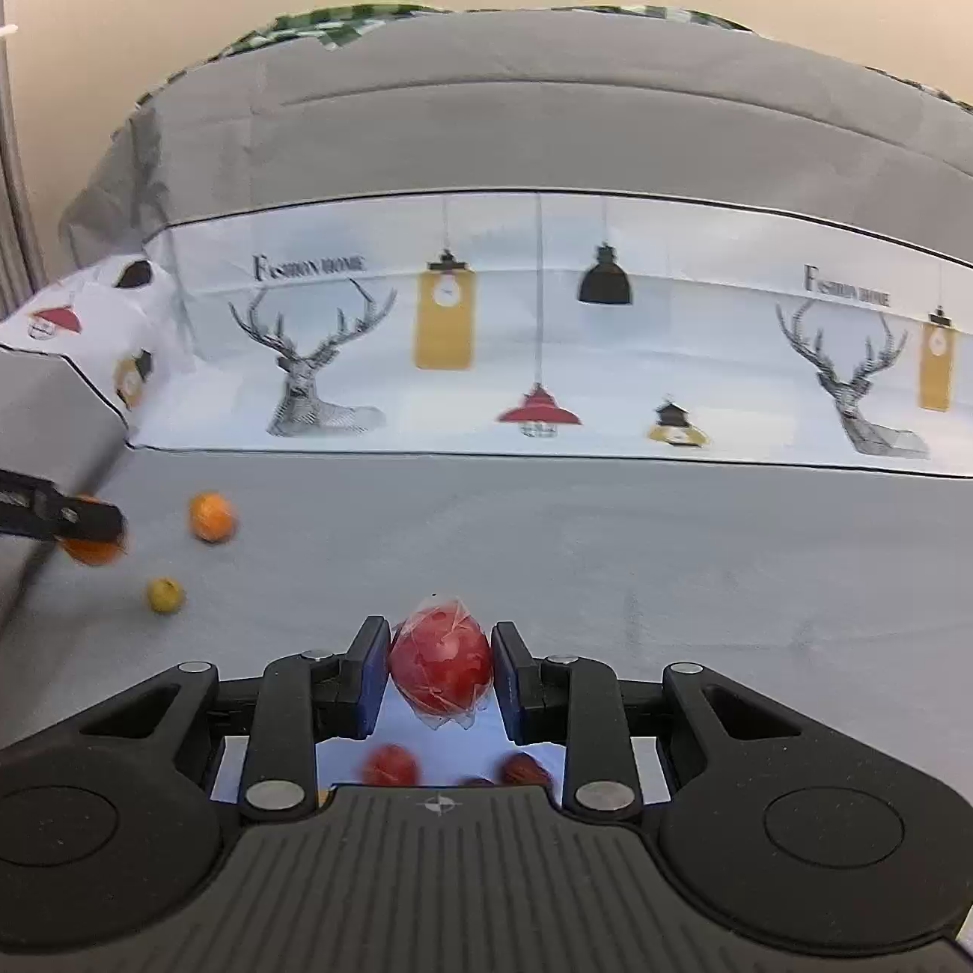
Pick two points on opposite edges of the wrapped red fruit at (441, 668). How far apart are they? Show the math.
Physical span ≈ 2.5 cm
Endpoints: (404, 698), (485, 635)
Apparent span = sqrt((485 - 404)^2 + (698 - 635)^2) = 103 px
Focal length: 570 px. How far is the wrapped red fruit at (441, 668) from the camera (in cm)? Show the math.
Depth = focal length * physical span / apparent span = 570 * 2.5 / 103 = 13.8 cm
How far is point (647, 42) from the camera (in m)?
0.420
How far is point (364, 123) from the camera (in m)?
0.502
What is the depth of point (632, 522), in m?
0.417
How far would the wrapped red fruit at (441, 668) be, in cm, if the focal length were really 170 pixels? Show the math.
Depth = focal length * physical span / apparent span = 170 * 2.5 / 103 = 4.1 cm
